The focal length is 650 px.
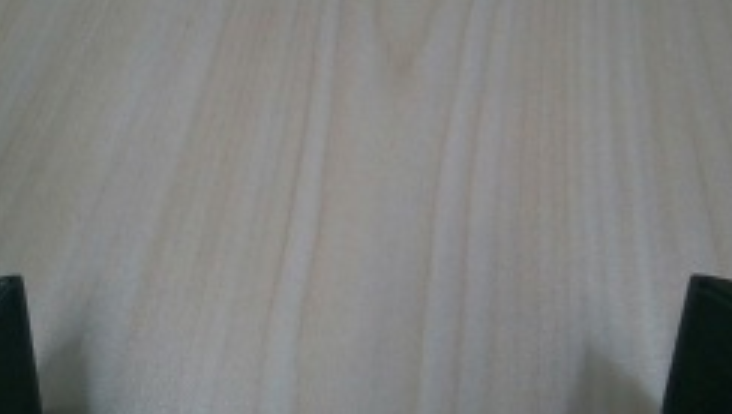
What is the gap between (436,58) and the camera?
0.452 feet

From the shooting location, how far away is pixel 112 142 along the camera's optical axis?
0.388 ft

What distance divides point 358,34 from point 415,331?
6.5 cm

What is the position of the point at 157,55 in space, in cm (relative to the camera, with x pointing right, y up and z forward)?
(-4.2, 3.1, 13.0)

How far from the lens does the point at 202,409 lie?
95 millimetres

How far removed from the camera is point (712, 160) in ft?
0.434

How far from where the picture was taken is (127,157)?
4.61 inches

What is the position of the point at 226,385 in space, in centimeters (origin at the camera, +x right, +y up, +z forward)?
(-2.2, -2.8, 9.8)

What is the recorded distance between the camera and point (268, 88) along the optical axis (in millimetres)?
129

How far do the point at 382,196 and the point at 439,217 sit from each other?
0.011m

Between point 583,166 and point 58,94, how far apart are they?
0.101 m

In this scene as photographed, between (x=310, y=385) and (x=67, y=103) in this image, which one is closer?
(x=310, y=385)

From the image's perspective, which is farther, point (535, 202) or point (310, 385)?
point (535, 202)

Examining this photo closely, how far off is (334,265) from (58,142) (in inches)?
2.23

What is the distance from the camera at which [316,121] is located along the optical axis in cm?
12.6

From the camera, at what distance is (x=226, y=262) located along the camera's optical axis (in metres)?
0.109

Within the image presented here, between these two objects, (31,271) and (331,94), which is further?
(331,94)

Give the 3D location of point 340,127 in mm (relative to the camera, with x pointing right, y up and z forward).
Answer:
(-5, 15, 126)

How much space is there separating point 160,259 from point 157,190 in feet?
0.046

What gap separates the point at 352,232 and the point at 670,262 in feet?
0.182

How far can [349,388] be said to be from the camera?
0.100 metres
